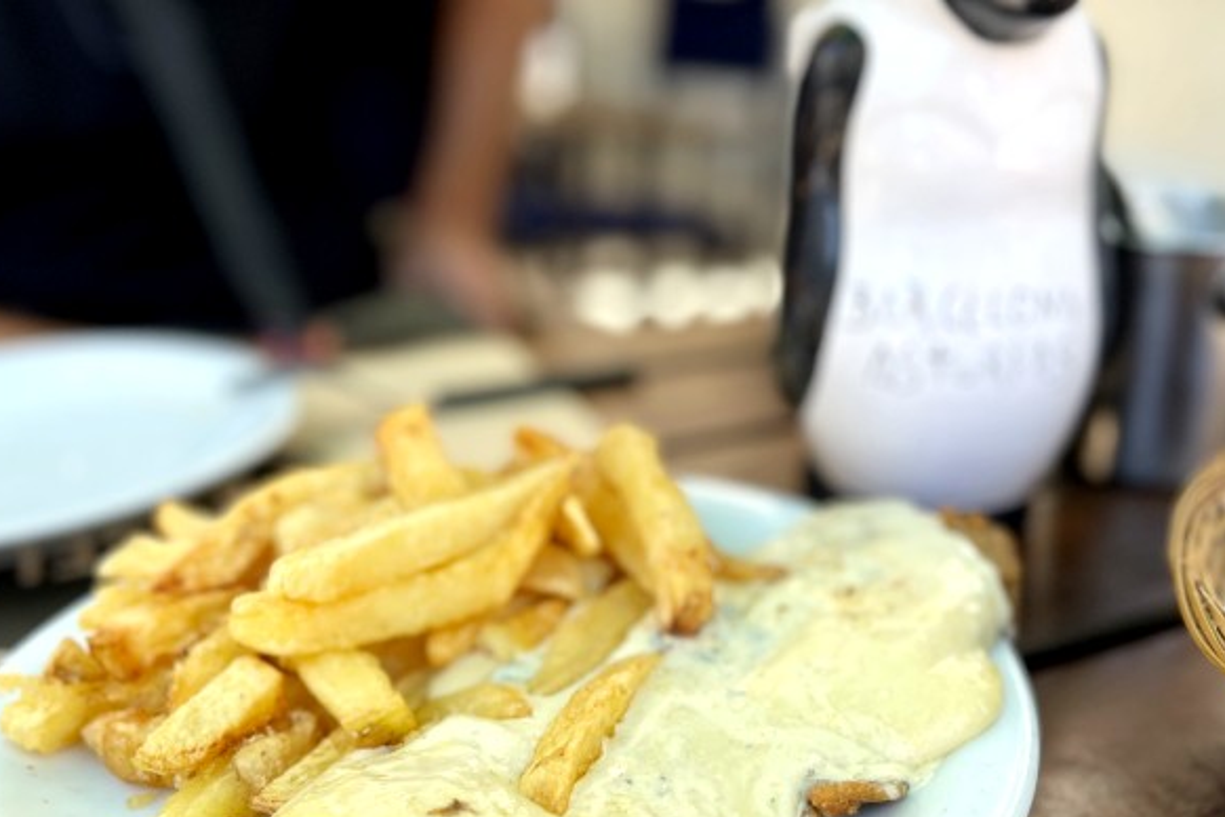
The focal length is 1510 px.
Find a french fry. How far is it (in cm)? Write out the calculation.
Location: (403, 596)
Edge pixels: (238, 639), (546, 537)
Size in pixels = √((546 − 238)² + (639 − 537)²) = 324 px
Physical size ≈ 7.8 cm
Distance = focal length × physical size ÷ size in pixels = 1510 × 7.8 ÷ 324 = 36.4 cm
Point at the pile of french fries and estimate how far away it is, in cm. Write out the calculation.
Location: (373, 622)
Edge pixels: (1, 723), (771, 571)
Size in pixels = √((771 − 1)² + (723 − 571)²) = 785 px
Physical size ≈ 19.2 cm
Distance = focal length × physical size ÷ size in pixels = 1510 × 19.2 ÷ 785 = 36.9 cm
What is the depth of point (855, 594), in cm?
38.6
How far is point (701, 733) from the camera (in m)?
0.340
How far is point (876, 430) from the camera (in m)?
0.466
